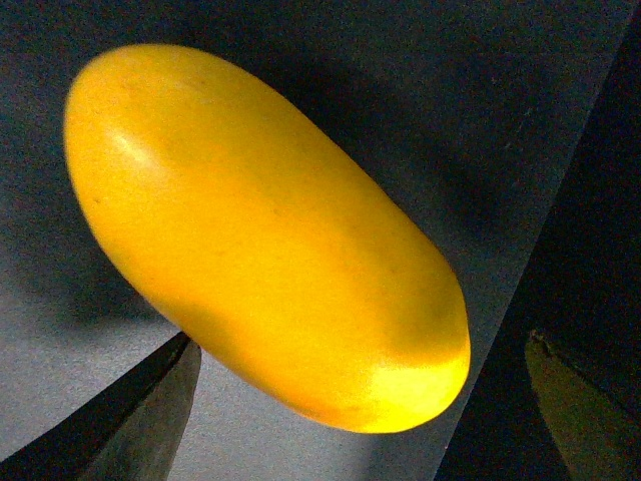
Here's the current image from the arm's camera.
[request] Report the depth value at the mango seen at (260, 234). Use a full sentence.
[reply] From where the picture was taken, the mango seen at (260, 234) is about 71mm away.
[request] What is the true 3D distance from point (115, 225) to the mango seen at (260, 234)? Use a full sentence.
[reply] The direct distance between point (115, 225) and the mango seen at (260, 234) works out to 28mm.
[request] From point (311, 342), how far is point (439, 350)? Use a full sentence.
[reply] A straight line from point (311, 342) to point (439, 350) would be 29mm long.
